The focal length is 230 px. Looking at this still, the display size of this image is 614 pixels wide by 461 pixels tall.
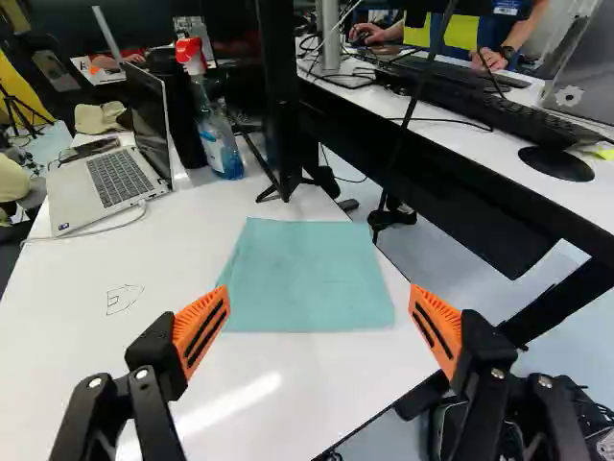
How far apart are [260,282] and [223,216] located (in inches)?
7.73

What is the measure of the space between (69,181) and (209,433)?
2.223 ft

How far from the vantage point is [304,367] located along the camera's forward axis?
0.275 m

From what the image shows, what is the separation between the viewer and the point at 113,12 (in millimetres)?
1262

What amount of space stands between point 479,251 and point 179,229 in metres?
0.561

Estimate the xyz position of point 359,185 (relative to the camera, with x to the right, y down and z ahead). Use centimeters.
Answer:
(36.5, -44.6, 192.5)

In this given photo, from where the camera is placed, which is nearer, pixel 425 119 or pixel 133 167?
pixel 425 119

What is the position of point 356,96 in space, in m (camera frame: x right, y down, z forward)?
(0.090, -0.314, 0.505)

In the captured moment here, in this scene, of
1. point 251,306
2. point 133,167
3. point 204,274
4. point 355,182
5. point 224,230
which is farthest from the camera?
point 355,182

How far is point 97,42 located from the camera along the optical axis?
1295 millimetres

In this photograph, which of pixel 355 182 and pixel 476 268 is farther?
pixel 355 182

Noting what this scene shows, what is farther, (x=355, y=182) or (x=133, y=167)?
(x=355, y=182)

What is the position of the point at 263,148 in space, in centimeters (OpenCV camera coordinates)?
(-10.6, -18.3, 46.3)

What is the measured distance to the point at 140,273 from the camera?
37.9 centimetres

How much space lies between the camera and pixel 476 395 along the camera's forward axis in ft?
0.308

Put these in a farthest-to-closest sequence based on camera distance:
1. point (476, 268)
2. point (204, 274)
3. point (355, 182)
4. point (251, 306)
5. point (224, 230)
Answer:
point (355, 182) → point (476, 268) → point (224, 230) → point (204, 274) → point (251, 306)

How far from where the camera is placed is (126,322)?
0.321m

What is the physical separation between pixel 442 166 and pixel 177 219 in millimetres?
505

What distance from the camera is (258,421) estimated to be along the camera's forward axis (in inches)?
9.43

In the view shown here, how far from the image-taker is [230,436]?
23.0 centimetres

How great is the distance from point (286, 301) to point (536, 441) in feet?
0.926

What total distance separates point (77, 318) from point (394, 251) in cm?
139.1

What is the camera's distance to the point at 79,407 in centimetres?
8.8
